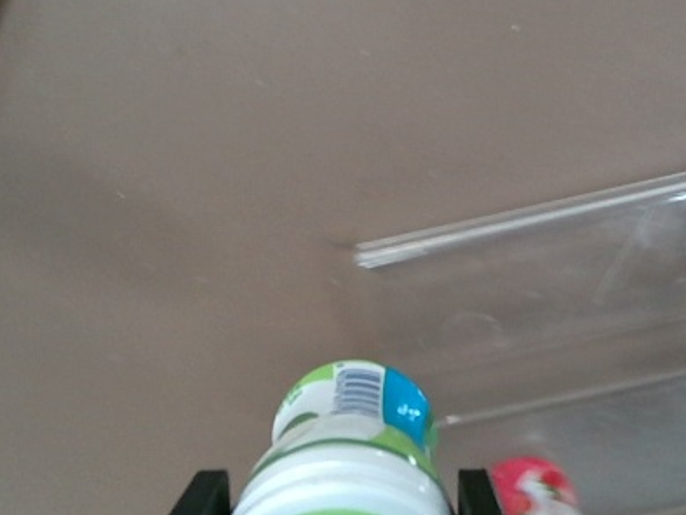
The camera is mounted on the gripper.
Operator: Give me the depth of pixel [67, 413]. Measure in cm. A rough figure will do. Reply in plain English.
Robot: Pixel [67, 413] appears at a camera distance of 44 cm.
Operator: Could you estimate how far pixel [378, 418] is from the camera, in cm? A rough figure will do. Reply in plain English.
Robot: The camera sees pixel [378, 418] at a depth of 18 cm.
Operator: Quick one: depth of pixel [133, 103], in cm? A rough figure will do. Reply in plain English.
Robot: In this image, the depth of pixel [133, 103] is roughly 40 cm.
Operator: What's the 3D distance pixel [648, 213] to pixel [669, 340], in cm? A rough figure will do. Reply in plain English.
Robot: A string stretched from pixel [648, 213] to pixel [669, 340] would measure 8 cm.
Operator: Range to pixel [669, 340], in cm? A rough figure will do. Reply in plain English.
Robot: From the look of it, pixel [669, 340] is 41 cm from the camera.
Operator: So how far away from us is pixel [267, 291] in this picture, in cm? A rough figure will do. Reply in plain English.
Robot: The distance between the lens and pixel [267, 291] is 42 cm.
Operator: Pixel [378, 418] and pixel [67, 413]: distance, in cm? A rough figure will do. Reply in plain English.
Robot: The vector from pixel [378, 418] to pixel [67, 413] has a length of 33 cm.
